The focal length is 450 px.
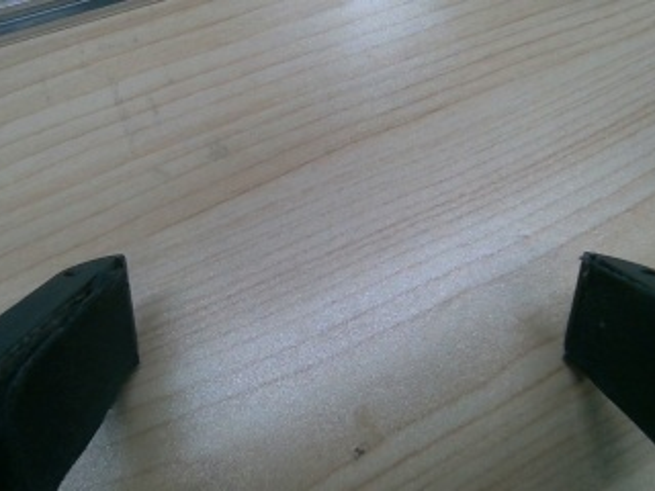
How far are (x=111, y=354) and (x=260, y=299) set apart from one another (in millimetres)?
35

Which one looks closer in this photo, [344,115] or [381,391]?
[381,391]

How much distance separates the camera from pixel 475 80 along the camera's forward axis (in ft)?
0.441

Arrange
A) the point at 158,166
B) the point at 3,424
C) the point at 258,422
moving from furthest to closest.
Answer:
the point at 158,166
the point at 258,422
the point at 3,424

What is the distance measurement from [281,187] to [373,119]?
34mm

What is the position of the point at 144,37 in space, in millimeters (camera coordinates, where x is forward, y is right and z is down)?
(138, -59, -66)

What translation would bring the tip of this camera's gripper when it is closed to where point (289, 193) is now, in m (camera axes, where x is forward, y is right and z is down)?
(0.001, -0.013, -0.021)

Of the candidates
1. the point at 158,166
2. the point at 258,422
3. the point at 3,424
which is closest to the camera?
the point at 3,424

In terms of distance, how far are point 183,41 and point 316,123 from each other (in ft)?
0.176

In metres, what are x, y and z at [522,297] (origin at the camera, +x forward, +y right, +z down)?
(0.104, 0.045, 0.012)

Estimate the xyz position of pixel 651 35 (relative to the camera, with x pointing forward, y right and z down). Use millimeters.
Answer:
(145, 102, -66)

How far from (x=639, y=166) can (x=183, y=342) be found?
125 mm

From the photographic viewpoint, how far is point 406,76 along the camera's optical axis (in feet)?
0.441

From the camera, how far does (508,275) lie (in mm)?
107

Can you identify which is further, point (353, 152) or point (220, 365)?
point (353, 152)

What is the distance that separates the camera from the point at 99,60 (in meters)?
0.134

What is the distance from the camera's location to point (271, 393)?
9.3 centimetres

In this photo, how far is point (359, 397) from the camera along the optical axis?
0.306ft

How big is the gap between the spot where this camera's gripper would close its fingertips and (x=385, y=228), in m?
0.016

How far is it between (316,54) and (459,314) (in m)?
0.089

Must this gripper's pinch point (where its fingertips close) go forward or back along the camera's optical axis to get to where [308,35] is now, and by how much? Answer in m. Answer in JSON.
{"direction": "forward", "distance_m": 0.027}

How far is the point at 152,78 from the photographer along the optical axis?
13.1 centimetres

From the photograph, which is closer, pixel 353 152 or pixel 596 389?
pixel 596 389

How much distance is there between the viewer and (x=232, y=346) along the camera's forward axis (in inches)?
3.82

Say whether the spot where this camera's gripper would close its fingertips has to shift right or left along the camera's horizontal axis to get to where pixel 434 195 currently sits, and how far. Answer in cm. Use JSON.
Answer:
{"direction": "right", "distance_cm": 2.4}

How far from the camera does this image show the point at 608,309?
0.079 m

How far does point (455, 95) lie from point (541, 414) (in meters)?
0.088
